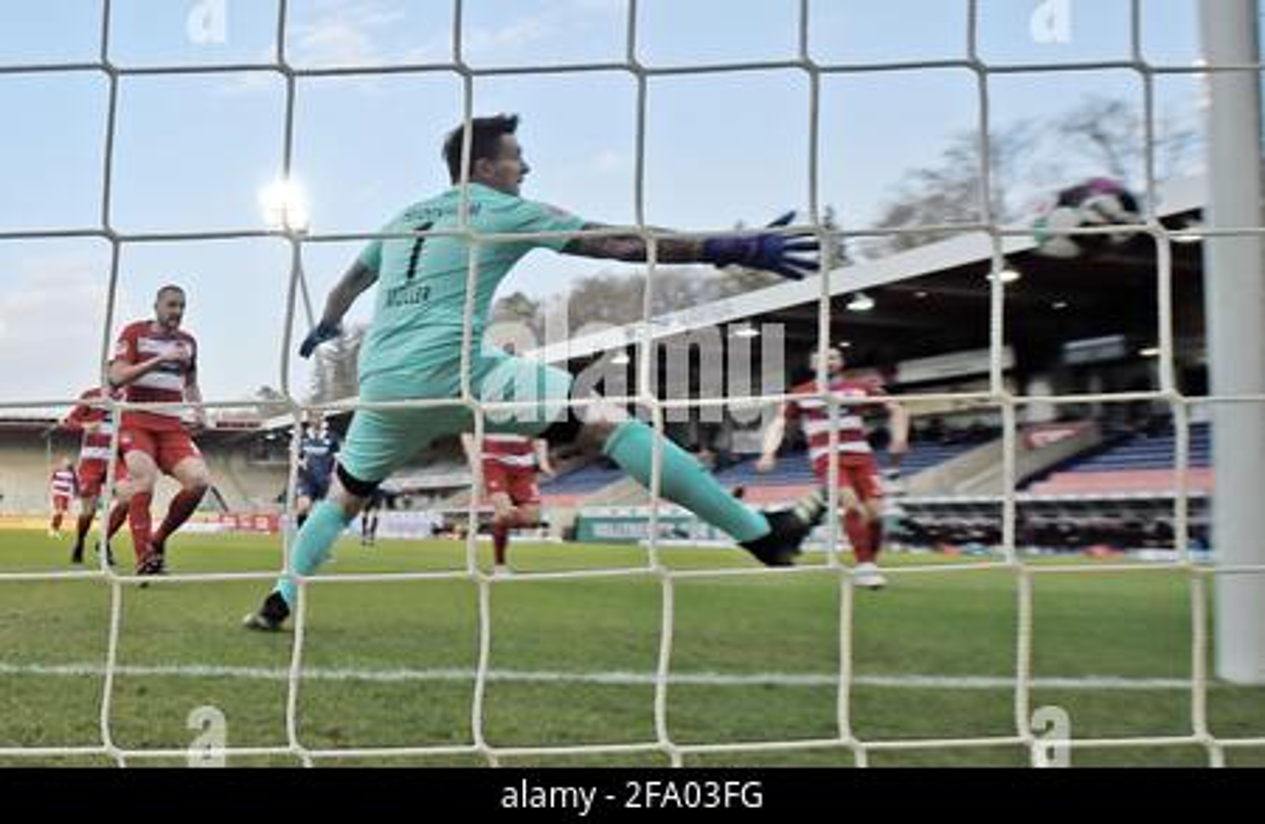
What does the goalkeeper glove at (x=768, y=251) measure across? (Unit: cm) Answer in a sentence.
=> Measured across, the goalkeeper glove at (x=768, y=251) comes to 12.2 centimeters.
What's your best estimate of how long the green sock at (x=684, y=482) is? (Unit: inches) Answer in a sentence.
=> Measured end to end, the green sock at (x=684, y=482) is approximately 18.8 inches.
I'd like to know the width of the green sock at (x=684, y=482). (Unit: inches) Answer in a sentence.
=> A grasp on the green sock at (x=684, y=482) requires a jaw opening of about 4.6 inches.
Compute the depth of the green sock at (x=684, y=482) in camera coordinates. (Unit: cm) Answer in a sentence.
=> The green sock at (x=684, y=482) sits 430.2 centimeters from the camera.
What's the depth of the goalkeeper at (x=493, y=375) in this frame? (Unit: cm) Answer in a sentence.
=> In this image, the depth of the goalkeeper at (x=493, y=375) is roughly 414.4 centimeters.
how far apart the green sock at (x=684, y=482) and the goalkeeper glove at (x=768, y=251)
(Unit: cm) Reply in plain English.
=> Straight-line distance, the green sock at (x=684, y=482) to the goalkeeper glove at (x=768, y=251): 70.8 centimeters.
